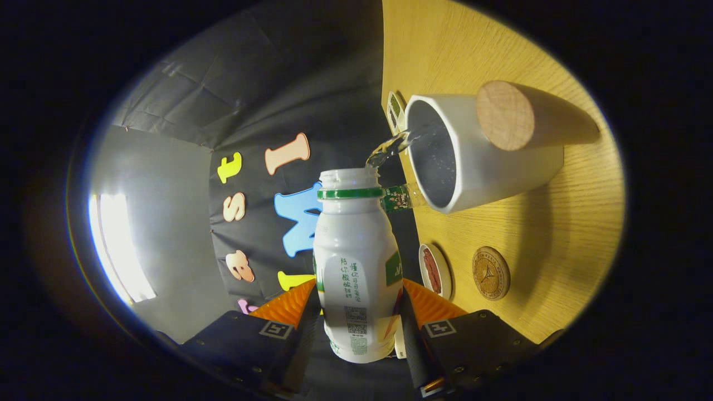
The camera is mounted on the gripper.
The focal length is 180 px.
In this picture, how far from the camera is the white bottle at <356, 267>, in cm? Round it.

9 centimeters

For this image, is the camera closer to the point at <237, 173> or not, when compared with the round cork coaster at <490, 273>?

No

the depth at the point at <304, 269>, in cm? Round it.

79 centimeters

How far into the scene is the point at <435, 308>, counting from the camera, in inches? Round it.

3 inches

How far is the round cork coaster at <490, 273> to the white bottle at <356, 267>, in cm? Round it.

17 centimeters

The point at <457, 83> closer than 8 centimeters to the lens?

No

